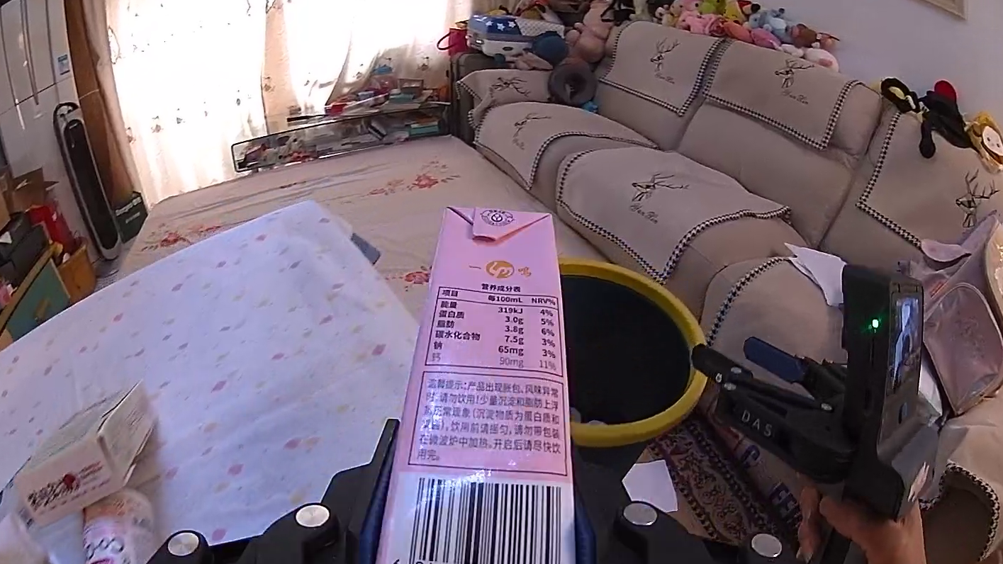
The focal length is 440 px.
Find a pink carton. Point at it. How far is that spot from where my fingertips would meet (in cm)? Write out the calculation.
Where the fingertips would meet: at (468, 441), depth ≈ 13.1 cm
Pink carton: at (478, 524), depth ≈ 8.1 cm
Ahead = object depth − fingertip depth = 8.1 − 13.1 = -5.0 cm
Right of the fingertips ≈ 0.2 cm
Down from the fingertips ≈ 0.4 cm
Distance = √(ahead² + right² + down²) = √((-5.0)² + 0.2² + 0.4²) = 5.0 cm
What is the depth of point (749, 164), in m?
1.216
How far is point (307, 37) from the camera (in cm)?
205.7
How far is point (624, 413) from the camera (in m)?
0.510
